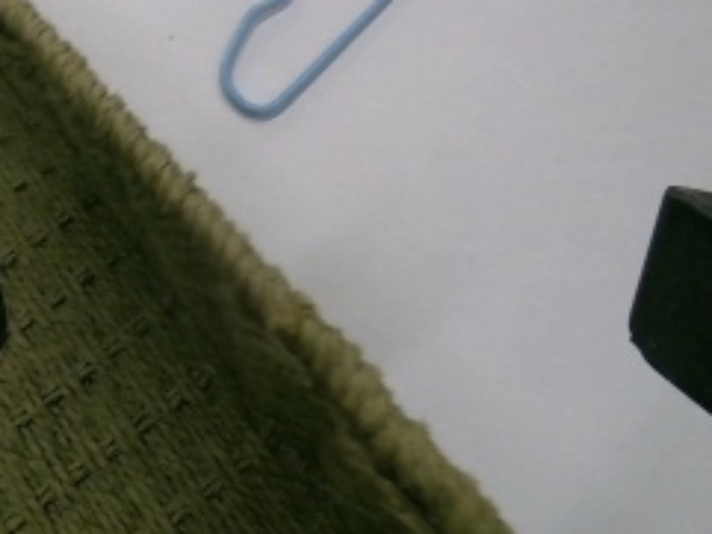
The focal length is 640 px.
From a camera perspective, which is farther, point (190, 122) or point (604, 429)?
point (190, 122)

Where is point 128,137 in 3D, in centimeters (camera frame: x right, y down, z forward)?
(-3.4, -2.0, 9.4)

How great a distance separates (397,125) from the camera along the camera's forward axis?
0.253m

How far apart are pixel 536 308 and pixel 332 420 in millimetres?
150

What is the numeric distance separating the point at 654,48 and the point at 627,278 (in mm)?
116

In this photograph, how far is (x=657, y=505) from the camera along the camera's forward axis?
19.8 centimetres

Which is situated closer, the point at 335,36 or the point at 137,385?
the point at 137,385

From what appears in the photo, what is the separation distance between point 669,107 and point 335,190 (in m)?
0.142

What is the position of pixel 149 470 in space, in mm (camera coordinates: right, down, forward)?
(-61, 60, 182)

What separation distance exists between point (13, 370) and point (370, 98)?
0.542 ft

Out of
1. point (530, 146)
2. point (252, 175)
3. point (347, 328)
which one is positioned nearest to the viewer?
point (347, 328)

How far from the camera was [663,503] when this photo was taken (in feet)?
0.650

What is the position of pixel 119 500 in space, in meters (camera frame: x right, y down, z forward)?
(-0.068, 0.067, 0.177)

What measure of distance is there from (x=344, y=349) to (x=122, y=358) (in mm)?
138

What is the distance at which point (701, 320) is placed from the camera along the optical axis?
86 millimetres

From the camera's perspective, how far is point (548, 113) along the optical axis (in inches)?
10.41

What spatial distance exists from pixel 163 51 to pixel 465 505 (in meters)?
0.237

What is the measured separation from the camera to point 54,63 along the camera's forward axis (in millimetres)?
100

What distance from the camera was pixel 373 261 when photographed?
0.735 feet

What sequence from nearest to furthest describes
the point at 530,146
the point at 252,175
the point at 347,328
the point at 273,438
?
the point at 273,438 → the point at 347,328 → the point at 252,175 → the point at 530,146

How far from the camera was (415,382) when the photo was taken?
8.10 inches

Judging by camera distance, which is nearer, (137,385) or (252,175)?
(137,385)

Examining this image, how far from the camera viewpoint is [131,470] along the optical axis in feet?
0.594
